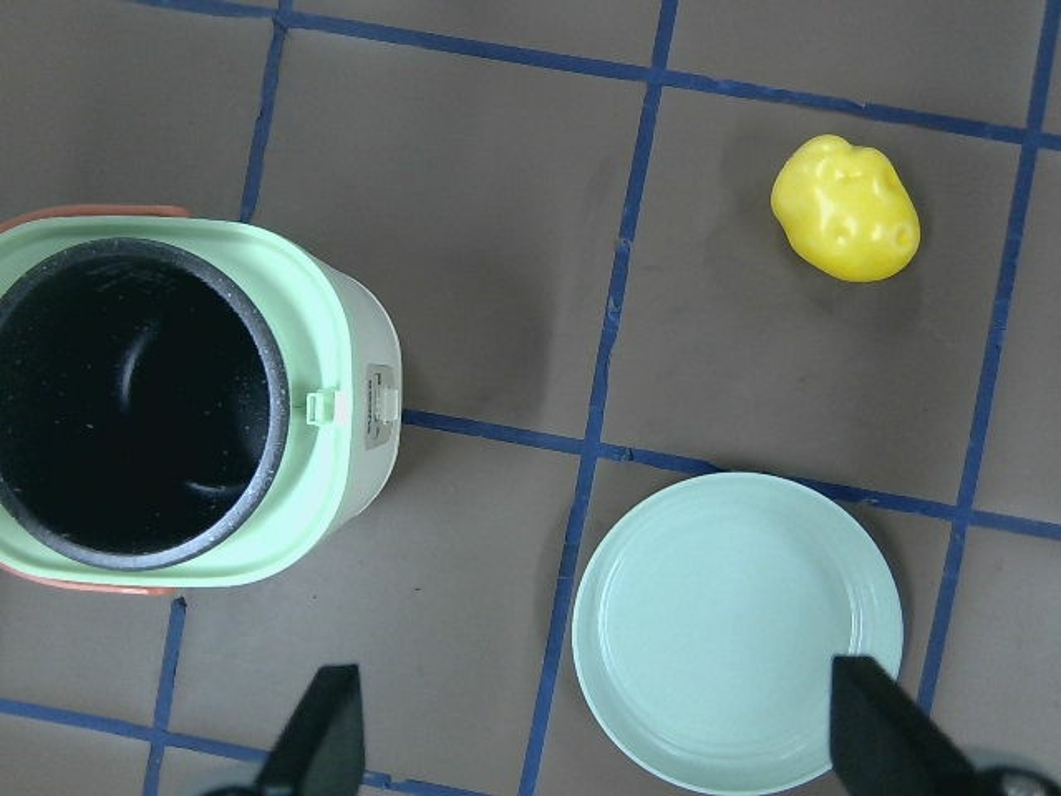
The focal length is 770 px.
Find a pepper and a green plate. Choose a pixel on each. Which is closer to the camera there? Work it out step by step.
Pepper: at (841, 206), depth ≈ 43.8 cm
Green plate: at (723, 592), depth ≈ 48.7 cm
Depths: 43.8 < 48.7
Answer: pepper
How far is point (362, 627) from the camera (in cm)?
50.4
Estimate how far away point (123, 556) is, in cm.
32.9
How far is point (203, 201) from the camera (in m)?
0.500
